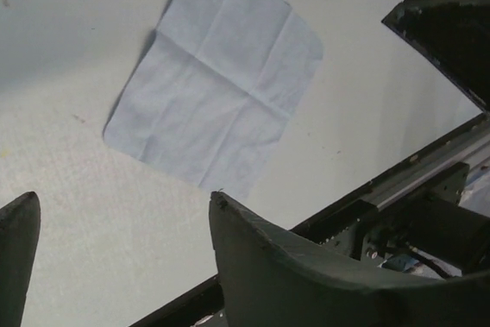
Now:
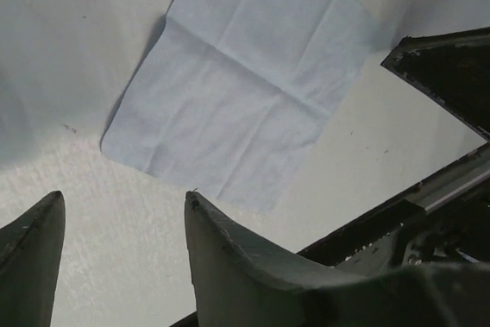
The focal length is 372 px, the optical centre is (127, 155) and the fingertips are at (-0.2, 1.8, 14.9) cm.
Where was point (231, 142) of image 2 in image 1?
[209, 136]
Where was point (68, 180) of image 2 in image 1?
[76, 164]
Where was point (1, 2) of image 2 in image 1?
[31, 14]
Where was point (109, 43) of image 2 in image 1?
[112, 50]
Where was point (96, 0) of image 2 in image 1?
[102, 16]
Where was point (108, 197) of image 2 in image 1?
[108, 180]
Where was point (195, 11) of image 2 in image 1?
[178, 27]
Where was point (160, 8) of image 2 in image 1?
[151, 23]
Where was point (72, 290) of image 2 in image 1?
[76, 267]
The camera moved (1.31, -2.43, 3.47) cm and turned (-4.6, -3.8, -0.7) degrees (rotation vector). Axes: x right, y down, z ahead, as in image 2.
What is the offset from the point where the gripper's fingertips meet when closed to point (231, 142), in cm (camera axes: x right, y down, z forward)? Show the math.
Same point in image 1: (209, 136)
Lens distortion: small
Without the rotation = (209, 136) rotated by (4.6, 3.8, 0.7) degrees = (236, 106)
Parallax in y = 106 − 142 = -36 px
Pixels from centre = 106 − 155 = -49 px
Depth = (focal length × move down − pixels from centre × move ahead) ÷ parallax = (372 × (-2.43) − (-49) × 3.47) ÷ (-36) = (-903.96 − (-170.03)) ÷ (-36) = -733.93 ÷ (-36) = 20.4 cm
Right of the camera = (x − centre x) × depth ÷ focal length = (231 − 127) × 20.4 ÷ 372 = 5.7 cm
Down from the camera = (y − centre y) × depth ÷ focal length = (142 − 155) × 20.4 ÷ 372 = -0.7 cm
From the fingertips = (right, down, depth) − fingertips = (5.7, -0.7, 20.4) − (-0.2, 1.8, 14.9) = (5.9, -2.5, 5.5) cm
Would closing now pinch that exact spot? no
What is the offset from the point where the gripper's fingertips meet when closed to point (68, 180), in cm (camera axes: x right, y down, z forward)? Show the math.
Same point in image 1: (76, 164)
Lens distortion: small
Without the rotation = (76, 164) rotated by (4.6, 3.8, 0.7) degrees = (101, 134)
Parallax in y = 134 − 180 = -46 px
Pixels from centre = 134 − 155 = -21 px
Depth = (focal length × move down − pixels from centre × move ahead) ÷ parallax = (372 × (-2.43) − (-21) × 3.47) ÷ (-46) = (-903.96 − (-72.87)) ÷ (-46) = -831.09 ÷ (-46) = 18.1 cm
Right of the camera = (x − centre x) × depth ÷ focal length = (68 − 127) × 18.1 ÷ 372 = -2.9 cm
Down from the camera = (y − centre y) × depth ÷ focal length = (180 − 155) × 18.1 ÷ 372 = 1.2 cm
From the fingertips = (right, down, depth) − fingertips = (-2.9, 1.2, 18.1) − (-0.2, 1.8, 14.9) = (-2.7, -0.6, 3.2) cm
Would closing now pinch that exact spot? no
